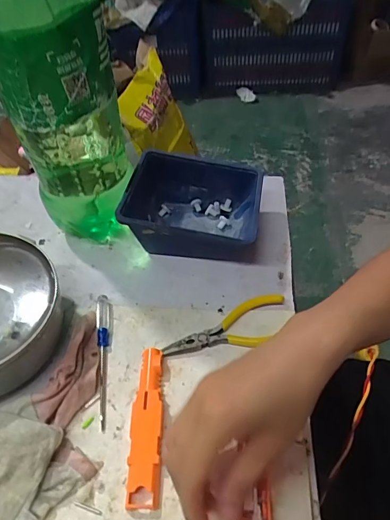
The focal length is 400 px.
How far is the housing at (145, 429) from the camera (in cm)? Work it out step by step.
Opposite edges: (149, 347), (142, 509)
Physical size parallel to the image plane ~ 12.6 cm
Size in the image = sqrt((149 - 142)**2 + (509 - 347)**2) = 162 px
Depth = focal length * physical size / size in the image = 400 * 12.6 / 162 = 31.1 cm
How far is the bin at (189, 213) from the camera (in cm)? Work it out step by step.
Opposite edges: (119, 203), (258, 227)
Physical size parallel to the image plane ~ 15.6 cm
Size in the image = sqrt((258 - 119)**2 + (227 - 203)**2) = 141 px
Depth = focal length * physical size / size in the image = 400 * 15.6 / 141 = 44.3 cm
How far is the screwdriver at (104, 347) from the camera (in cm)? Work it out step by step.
Opposite edges: (104, 295), (104, 432)
Physical size parallel to the image plane ~ 12.1 cm
Size in the image = 432 - 295 = 137 px
Depth = focal length * physical size / size in the image = 400 * 12.1 / 137 = 35.3 cm
